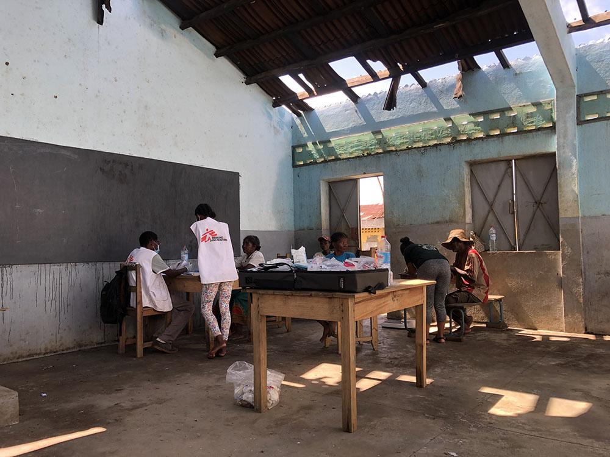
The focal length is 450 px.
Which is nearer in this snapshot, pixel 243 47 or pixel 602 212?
pixel 602 212

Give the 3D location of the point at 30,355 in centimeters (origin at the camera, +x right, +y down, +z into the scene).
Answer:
(-306, 142, 501)

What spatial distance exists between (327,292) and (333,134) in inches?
227

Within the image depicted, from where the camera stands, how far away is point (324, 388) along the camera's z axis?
3748mm

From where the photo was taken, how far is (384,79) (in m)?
7.41

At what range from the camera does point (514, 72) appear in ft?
21.4

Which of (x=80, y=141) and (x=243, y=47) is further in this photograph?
(x=243, y=47)

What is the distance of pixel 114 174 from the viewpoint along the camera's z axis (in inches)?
231

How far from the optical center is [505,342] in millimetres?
5375

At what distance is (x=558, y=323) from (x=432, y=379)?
303cm

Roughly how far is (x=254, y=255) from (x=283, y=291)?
2.77 meters

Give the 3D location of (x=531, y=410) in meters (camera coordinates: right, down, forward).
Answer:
(1.58, 1.28, 3.14)

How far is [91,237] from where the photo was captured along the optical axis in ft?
18.4

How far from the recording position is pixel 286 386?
3816mm

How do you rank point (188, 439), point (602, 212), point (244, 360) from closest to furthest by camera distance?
point (188, 439)
point (244, 360)
point (602, 212)

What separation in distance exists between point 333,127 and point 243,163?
5.95 feet

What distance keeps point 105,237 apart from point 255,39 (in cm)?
374

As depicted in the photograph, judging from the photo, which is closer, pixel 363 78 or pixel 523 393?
pixel 523 393

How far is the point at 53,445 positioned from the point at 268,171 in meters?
6.05

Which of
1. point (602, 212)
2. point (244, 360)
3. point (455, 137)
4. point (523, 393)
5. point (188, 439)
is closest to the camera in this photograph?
point (188, 439)

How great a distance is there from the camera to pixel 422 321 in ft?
12.2

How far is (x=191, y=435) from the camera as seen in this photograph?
284 cm

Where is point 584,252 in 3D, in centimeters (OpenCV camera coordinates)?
(358, 31, 577)
